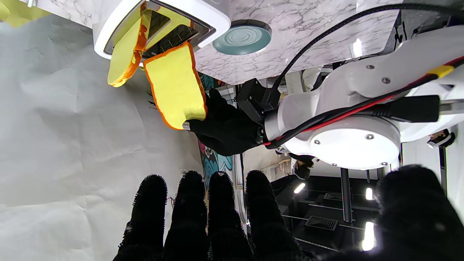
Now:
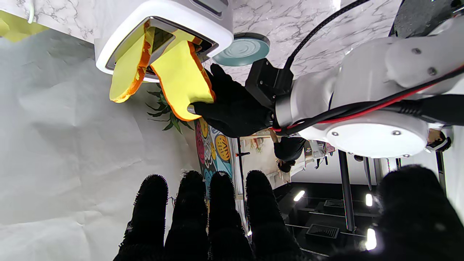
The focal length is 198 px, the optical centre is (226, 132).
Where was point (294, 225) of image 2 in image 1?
[294, 217]
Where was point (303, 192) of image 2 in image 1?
[303, 185]
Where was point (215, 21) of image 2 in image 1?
[211, 5]
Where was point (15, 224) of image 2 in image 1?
[19, 206]
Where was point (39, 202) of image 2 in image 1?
[42, 186]
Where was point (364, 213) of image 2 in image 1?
[363, 207]
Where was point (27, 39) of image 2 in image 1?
[28, 24]
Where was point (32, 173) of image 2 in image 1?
[35, 158]
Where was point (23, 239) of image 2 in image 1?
[27, 220]
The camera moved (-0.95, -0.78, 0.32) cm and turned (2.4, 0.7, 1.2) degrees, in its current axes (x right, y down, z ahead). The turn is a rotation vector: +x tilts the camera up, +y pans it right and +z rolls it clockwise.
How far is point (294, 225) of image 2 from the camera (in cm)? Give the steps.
Match in image 1: (294, 217)
Lens distortion: small
Without the rotation = (294, 217) rotated by (-2.4, -0.7, -1.2) degrees = (294, 225)
Parallax in x = 294 − 294 = 0 px, too small to triangulate
Estimated depth ≈ 483.2 cm
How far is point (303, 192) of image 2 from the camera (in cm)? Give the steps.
Match in image 1: (303, 185)
Lens distortion: small
Without the rotation = (303, 185) rotated by (-2.4, -0.7, -1.2) degrees = (302, 192)
Parallax in x = 302 − 303 = -1 px, too small to triangulate
Estimated depth ≈ 525.5 cm
